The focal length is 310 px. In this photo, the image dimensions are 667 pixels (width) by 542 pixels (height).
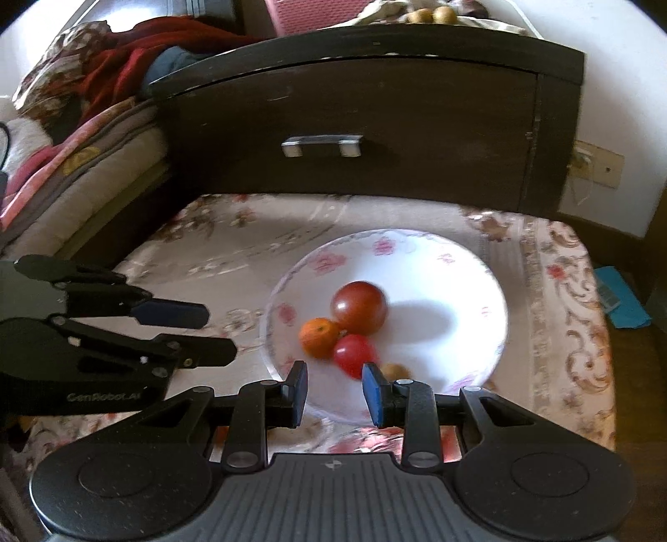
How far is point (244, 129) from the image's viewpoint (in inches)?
13.80

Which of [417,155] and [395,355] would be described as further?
[417,155]

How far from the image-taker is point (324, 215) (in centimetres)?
36.6

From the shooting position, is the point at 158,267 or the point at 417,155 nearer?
the point at 417,155

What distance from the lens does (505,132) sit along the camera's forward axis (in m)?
0.242

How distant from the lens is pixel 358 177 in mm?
347

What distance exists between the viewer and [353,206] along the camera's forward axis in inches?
14.15

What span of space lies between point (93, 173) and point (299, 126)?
0.305 m

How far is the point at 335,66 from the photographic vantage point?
25.7 cm

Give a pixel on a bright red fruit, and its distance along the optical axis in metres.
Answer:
(355,355), 0.207 metres

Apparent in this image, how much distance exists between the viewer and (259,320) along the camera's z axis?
0.932ft

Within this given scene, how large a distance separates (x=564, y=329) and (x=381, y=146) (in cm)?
26.0

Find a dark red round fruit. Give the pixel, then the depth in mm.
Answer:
[359,307], 222 mm

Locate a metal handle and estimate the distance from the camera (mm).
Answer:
(322, 144), 317 mm

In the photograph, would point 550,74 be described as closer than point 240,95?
Yes

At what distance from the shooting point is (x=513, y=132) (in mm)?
238

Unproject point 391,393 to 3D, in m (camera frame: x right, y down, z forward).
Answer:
(0.020, 0.034, 0.103)

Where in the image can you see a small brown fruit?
(394, 370)

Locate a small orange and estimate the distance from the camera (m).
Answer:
(319, 336), 0.223 m

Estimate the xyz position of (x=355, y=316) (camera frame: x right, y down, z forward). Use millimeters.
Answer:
(15, 16, 222)

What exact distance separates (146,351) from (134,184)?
1.359 ft

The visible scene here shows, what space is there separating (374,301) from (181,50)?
52.5 cm
